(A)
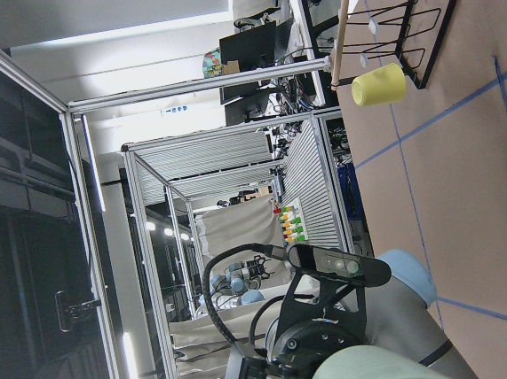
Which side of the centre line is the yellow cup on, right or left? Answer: right
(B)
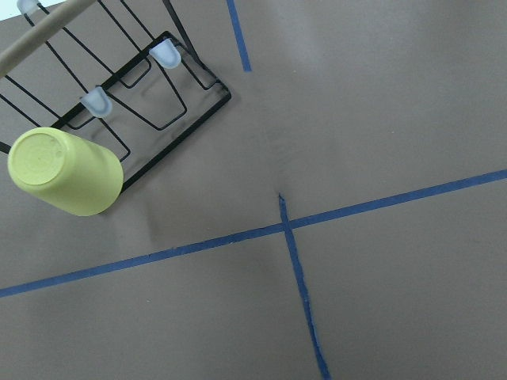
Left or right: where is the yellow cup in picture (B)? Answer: left
